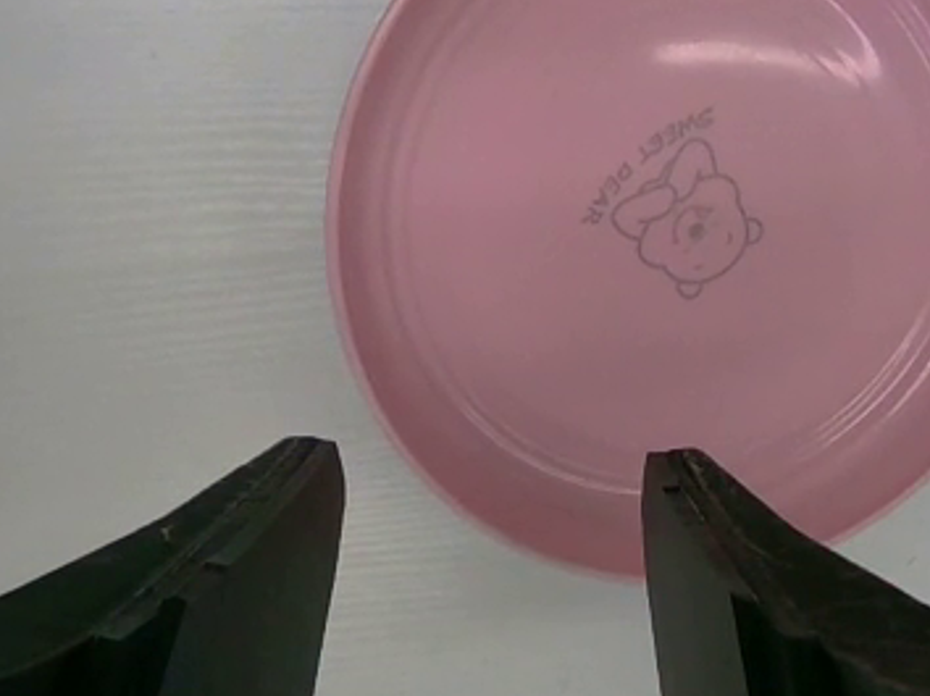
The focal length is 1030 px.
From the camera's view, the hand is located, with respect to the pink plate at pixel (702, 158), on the left.
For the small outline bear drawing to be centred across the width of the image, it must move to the left.
